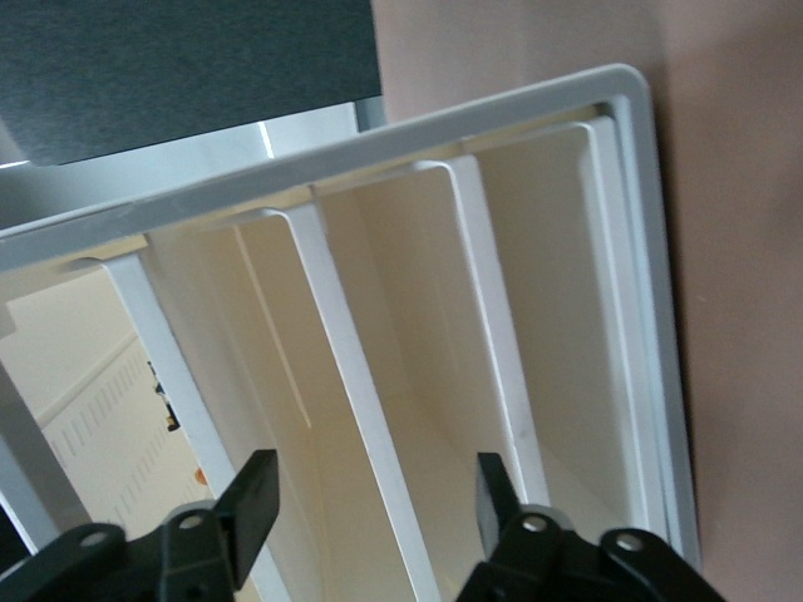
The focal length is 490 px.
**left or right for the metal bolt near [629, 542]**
Right

